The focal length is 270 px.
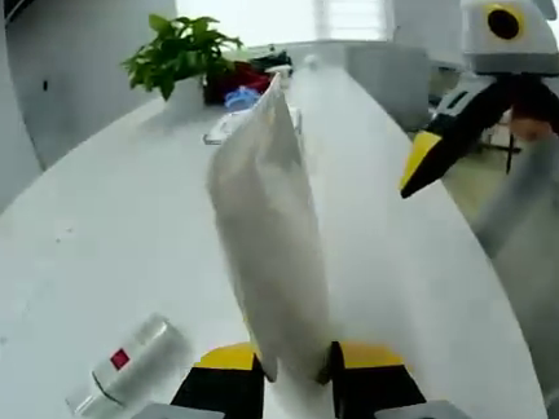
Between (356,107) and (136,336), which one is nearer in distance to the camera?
(136,336)

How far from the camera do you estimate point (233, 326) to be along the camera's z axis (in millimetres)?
213

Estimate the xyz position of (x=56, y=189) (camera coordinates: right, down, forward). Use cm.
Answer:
(-60.2, -6.5, 55.5)

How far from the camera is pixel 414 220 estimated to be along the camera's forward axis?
29.2 centimetres

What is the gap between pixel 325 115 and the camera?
2.109 ft

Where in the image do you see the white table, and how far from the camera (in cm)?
[82,243], 33.6 cm

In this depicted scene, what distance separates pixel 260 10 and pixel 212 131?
1.755m

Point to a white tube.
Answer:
(269, 243)

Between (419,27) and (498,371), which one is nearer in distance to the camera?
(498,371)

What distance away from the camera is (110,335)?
0.684ft

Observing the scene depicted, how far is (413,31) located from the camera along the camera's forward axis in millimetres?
1656

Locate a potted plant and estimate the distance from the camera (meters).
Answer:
(179, 49), 0.722 meters

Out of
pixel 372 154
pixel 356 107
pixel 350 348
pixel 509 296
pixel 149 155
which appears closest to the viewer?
pixel 350 348

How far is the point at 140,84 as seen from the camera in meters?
0.748

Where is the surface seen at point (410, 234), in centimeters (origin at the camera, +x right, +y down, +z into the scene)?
(14.3, 2.6, 27.5)

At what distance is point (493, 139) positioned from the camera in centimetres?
194.0

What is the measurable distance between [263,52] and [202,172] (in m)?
1.294

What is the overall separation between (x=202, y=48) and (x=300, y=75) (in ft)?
2.116

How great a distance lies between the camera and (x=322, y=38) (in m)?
1.845

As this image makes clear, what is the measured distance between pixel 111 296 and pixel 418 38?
2.435 m
